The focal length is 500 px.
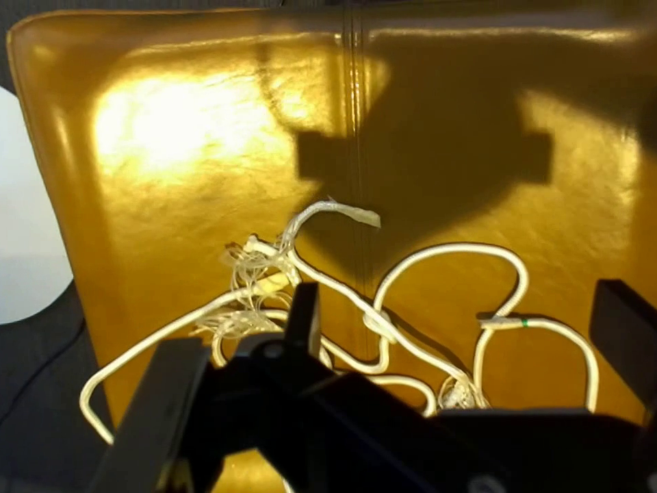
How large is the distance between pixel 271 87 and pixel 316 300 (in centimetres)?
23.3

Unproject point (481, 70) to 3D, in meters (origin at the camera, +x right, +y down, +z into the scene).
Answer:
(0.099, -0.114, 0.318)

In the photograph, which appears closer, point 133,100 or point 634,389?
point 634,389

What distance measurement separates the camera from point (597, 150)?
317mm

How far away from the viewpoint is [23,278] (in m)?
1.21

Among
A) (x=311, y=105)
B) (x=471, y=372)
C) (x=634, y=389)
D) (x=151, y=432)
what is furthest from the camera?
(x=471, y=372)

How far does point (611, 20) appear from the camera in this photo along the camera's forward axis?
0.959 feet

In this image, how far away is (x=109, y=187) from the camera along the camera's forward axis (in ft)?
1.20

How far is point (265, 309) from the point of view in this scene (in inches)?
15.09

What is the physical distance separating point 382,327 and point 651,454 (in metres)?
0.30

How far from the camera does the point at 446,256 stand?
35.5cm

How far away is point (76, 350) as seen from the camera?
4.128 ft

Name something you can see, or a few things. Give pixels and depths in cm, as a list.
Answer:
- tan chair seat (184, 226): 37.1 cm

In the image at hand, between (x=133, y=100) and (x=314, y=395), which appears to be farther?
(x=133, y=100)

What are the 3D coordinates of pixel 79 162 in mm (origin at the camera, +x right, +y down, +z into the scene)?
(-171, -58, 362)

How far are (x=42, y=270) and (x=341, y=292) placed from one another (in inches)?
41.61

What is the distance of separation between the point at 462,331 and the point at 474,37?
0.672 feet

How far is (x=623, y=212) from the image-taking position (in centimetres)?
32.4
